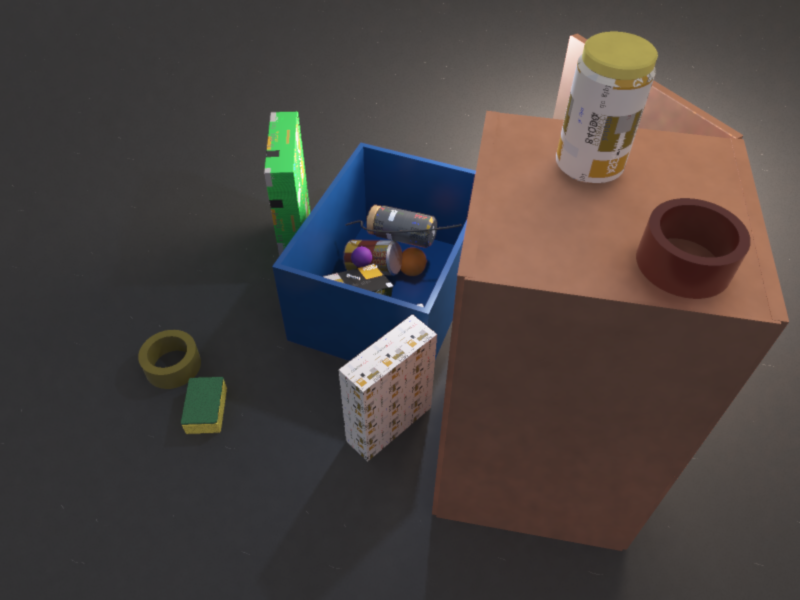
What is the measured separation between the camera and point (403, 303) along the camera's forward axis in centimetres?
115.5

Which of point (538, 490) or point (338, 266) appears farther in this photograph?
point (338, 266)

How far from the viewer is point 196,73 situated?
2.04 m

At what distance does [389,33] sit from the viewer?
220.8 cm

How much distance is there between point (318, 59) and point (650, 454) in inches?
65.47

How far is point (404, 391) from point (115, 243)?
33.07 inches

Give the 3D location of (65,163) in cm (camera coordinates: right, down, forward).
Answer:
(-87.4, -35.7, 174.9)

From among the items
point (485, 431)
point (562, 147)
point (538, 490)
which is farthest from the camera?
point (538, 490)

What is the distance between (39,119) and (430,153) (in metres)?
1.10

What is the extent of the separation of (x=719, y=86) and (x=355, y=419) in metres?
1.61

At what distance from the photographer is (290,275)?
1.21m

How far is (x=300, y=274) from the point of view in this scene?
47.16 inches

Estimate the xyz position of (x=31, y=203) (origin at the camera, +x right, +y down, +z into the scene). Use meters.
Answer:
(-0.906, -0.237, 1.646)

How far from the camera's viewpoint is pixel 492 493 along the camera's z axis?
40.55 inches

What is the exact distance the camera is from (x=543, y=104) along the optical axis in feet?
6.38

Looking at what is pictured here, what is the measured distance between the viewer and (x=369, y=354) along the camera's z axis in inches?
42.28

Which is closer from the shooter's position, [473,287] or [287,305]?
[473,287]
